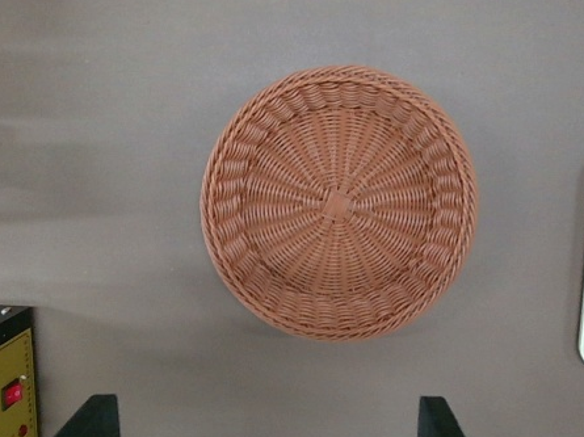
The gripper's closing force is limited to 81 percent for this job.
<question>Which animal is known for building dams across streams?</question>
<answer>The beaver</answer>
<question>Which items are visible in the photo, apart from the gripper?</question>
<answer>Woven basket, yellow device, partial edge object</answer>
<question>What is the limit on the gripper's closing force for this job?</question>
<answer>The closing force is limited to 81 percent.</answer>
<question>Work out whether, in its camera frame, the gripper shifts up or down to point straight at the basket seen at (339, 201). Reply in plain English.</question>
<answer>To be aimed dead at the basket seen at (339, 201), I should move in my camera view up.</answer>
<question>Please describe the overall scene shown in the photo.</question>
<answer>A round, brown woven basket rests empty on a plain grey surface, seen from above. Part of a yellow and black device with a red switch appears at the lower left, and a partial object is visible at the right edge. Two dark gripper fingertips show at the bottom.</answer>
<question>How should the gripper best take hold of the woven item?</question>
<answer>It should grasp the woven rim gently, with one finger on each side of the wall.</answer>
